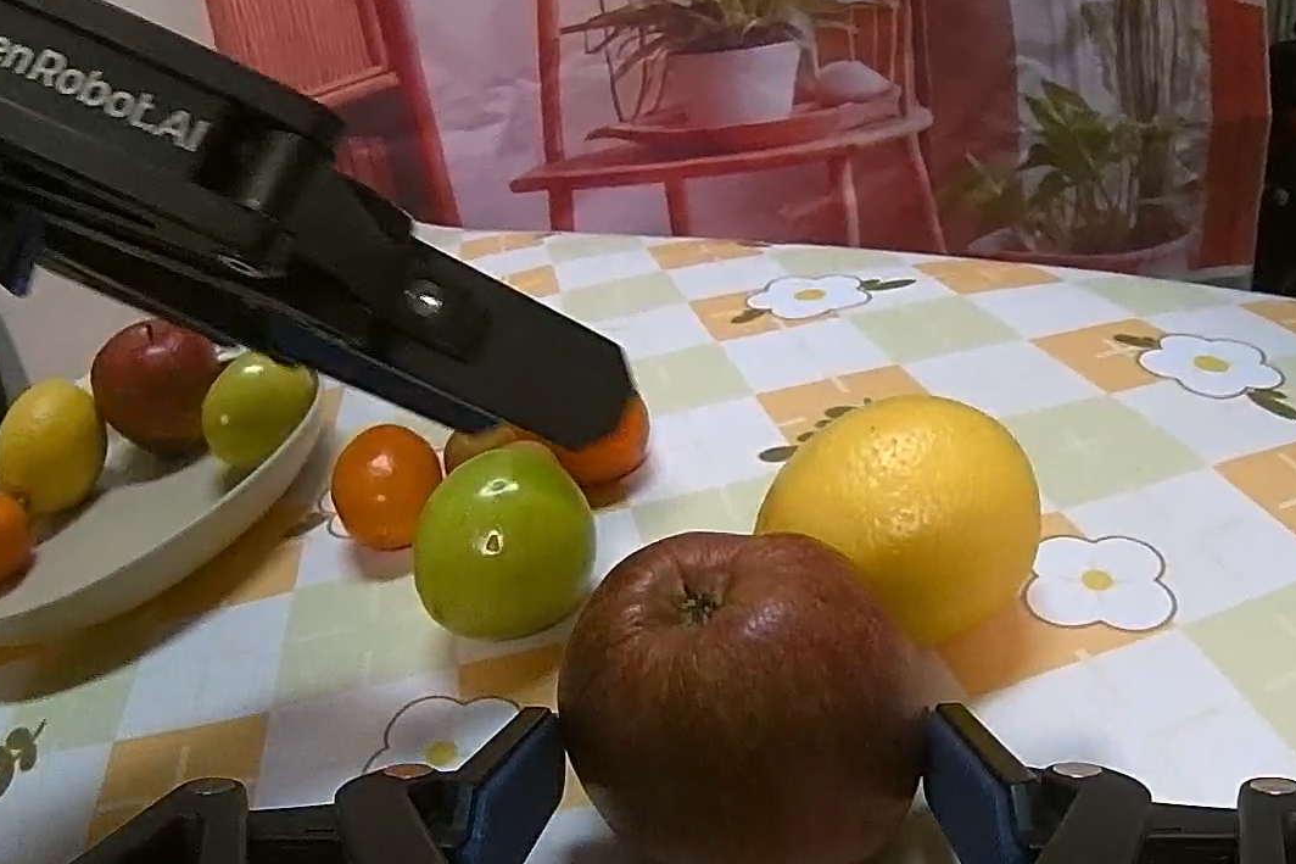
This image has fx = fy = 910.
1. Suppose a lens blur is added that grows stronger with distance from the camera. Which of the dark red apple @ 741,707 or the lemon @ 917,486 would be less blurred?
the dark red apple
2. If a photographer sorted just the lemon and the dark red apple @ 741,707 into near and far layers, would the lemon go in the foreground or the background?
the background
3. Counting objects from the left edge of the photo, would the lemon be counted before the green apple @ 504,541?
no
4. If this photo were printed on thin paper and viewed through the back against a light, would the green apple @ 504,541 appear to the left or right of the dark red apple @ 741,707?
right
